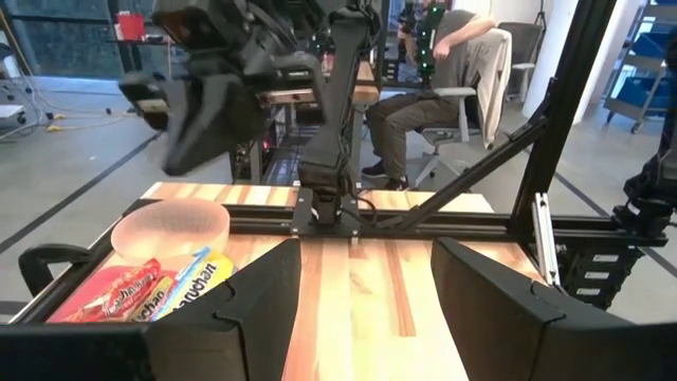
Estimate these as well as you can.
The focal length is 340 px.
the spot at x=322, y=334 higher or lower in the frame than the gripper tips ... lower
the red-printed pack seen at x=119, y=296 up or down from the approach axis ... down
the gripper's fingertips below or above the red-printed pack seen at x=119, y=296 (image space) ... above
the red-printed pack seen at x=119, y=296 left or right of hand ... left
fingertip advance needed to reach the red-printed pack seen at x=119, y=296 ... 18.8 centimeters
